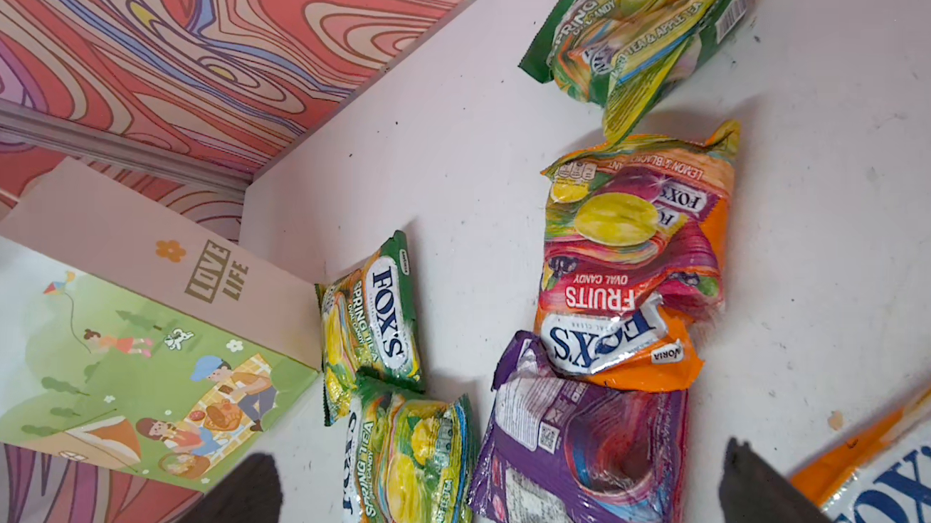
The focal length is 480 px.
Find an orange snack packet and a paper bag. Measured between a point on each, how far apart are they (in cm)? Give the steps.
Orange snack packet: pixel (635, 229), depth ≈ 27.4 cm
Paper bag: pixel (118, 344), depth ≈ 39.9 cm
Difference across the image ≈ 40.6 cm
Depth difference = 39.9 − 27.4 = 12.5 cm
Total distance = √(difference across the image² + depth difference²) = √(40.6² + 12.5²) = 42.5 cm
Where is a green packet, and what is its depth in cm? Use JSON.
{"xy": [607, 69], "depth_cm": 27.7}
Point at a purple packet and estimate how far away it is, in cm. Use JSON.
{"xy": [584, 448], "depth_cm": 24.6}
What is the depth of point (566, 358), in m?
0.290
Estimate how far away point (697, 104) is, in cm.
29.9
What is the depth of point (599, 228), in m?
0.286
